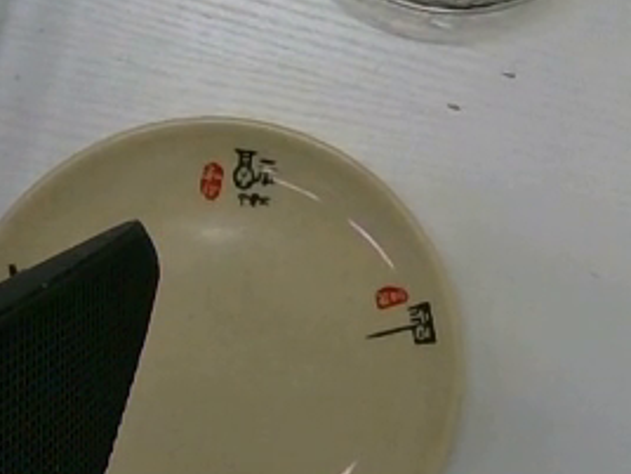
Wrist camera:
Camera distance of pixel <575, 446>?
12.1 in from the camera.

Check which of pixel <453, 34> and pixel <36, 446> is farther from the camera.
Probably pixel <453, 34>.

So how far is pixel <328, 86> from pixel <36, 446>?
Roughly 8.2 in in a straight line.

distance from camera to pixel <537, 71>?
About 12.1 in.

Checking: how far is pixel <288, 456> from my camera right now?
12.0 in or so.

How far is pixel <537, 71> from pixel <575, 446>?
They're about 5.0 in apart.

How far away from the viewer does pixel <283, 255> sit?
Depth: 12.0 in.

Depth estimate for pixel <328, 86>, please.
I'd say 12.1 in.

